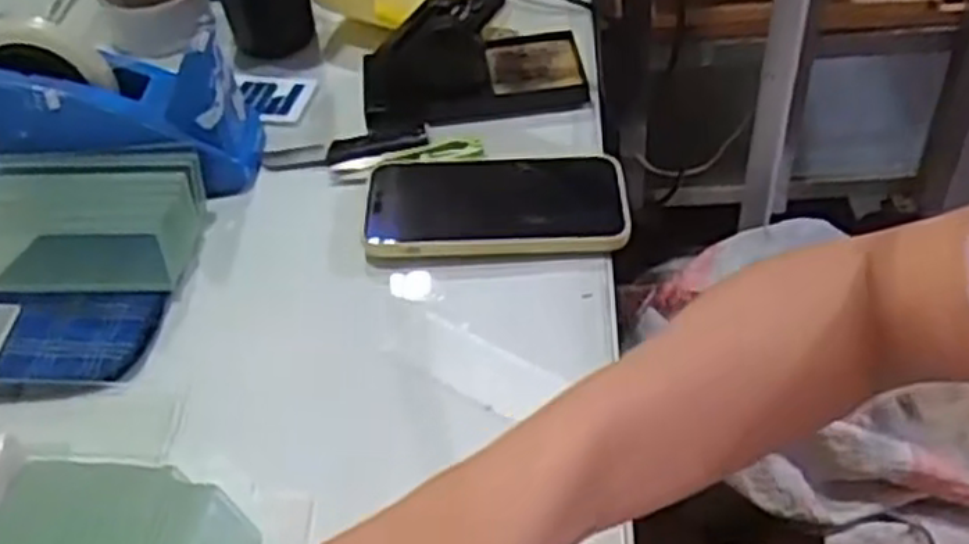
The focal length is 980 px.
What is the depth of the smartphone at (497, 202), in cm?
61.2
